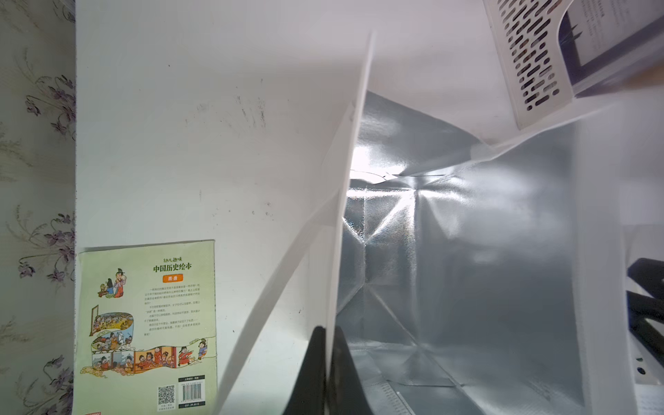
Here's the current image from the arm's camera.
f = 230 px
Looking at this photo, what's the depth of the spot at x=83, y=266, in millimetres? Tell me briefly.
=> Along the camera's viewing axis, the spot at x=83, y=266 is 343 millimetres out.
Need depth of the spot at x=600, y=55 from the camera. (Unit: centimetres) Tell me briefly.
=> From where the picture was taken, the spot at x=600, y=55 is about 30.9 centimetres away.
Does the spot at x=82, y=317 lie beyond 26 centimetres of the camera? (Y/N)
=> Y
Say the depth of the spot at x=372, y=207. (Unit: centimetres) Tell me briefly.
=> The estimated depth of the spot at x=372, y=207 from the camera is 38.1 centimetres.
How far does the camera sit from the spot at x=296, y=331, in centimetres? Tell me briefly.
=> The estimated depth of the spot at x=296, y=331 from the camera is 35.5 centimetres.
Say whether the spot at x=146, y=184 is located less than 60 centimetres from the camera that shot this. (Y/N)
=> Y
